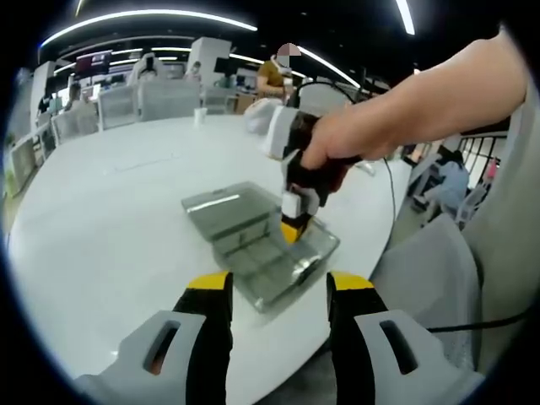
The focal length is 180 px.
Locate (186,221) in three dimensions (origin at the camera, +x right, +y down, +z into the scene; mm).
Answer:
(-163, 45, 290)

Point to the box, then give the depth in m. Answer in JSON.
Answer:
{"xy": [261, 248], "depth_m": 0.283}

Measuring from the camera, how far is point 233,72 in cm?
327.7

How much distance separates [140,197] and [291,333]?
37.4cm

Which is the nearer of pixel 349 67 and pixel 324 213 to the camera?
pixel 324 213

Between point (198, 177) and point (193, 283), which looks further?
point (198, 177)

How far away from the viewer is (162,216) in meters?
0.28

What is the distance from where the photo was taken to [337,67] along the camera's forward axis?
161.76 inches

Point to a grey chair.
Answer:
(422, 278)

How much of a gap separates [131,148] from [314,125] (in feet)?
2.10

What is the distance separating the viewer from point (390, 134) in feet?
0.45

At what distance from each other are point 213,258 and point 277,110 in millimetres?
220

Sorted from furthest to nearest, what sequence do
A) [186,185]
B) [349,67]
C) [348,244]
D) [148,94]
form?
[349,67]
[148,94]
[186,185]
[348,244]

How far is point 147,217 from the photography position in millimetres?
267

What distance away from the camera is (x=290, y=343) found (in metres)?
0.16

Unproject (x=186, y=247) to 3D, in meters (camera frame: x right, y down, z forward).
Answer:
(-0.143, 0.080, 0.246)

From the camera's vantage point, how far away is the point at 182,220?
0.29 metres

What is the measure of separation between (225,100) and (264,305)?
3.11 m

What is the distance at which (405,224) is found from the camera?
76.62 inches
